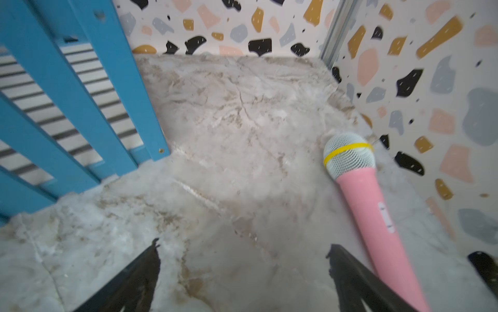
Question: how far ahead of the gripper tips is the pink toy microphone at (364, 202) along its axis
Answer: That'd be 7.2 cm.

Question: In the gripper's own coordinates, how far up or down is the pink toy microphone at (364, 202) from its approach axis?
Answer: You'd move 2.7 cm down.

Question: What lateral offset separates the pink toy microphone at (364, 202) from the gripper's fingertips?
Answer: 11.5 cm to the right, approximately.

